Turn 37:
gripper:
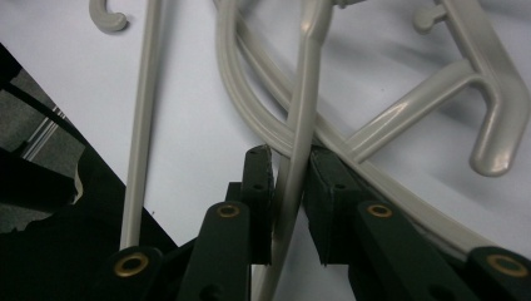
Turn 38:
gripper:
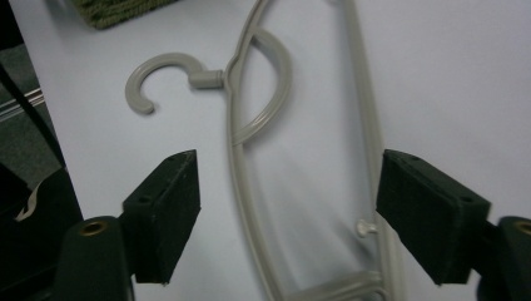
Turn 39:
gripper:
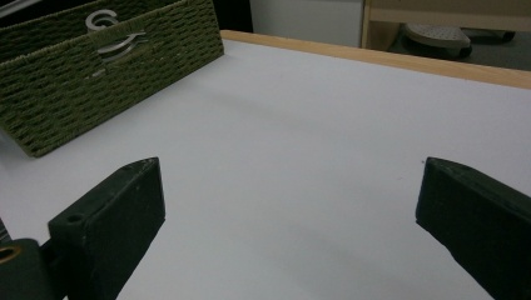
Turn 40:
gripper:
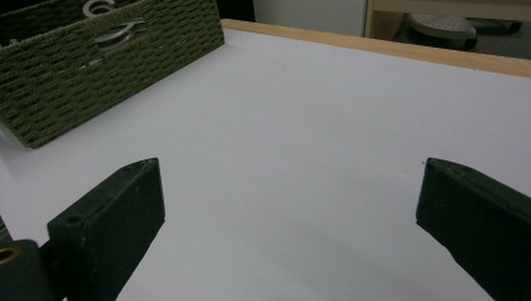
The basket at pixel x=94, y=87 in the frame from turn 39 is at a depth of 39.8 cm.
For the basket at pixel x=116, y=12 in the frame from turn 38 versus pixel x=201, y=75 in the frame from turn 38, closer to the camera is pixel x=201, y=75 in the frame from turn 38.
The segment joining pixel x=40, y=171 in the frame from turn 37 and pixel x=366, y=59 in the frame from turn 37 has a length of 44.6 cm.
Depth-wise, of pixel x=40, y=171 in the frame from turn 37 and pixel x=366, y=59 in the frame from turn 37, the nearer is pixel x=366, y=59 in the frame from turn 37.
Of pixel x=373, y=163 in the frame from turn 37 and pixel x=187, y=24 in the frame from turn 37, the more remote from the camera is pixel x=187, y=24 in the frame from turn 37.
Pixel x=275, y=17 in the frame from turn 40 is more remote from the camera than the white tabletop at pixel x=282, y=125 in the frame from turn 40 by 136.9 cm.
